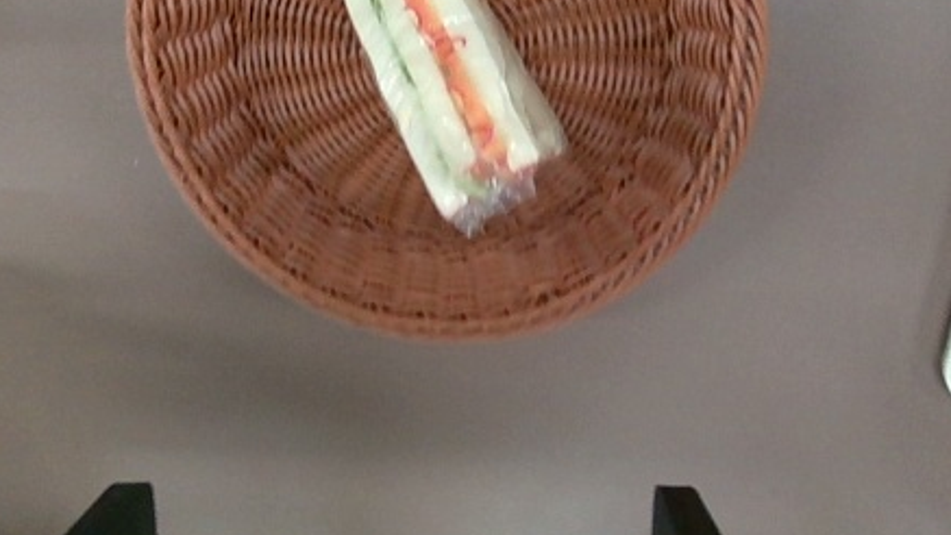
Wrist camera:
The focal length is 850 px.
[INFO] the sandwich target offset from fingertips: right 0.010 m / up 0.071 m / forward 0.186 m
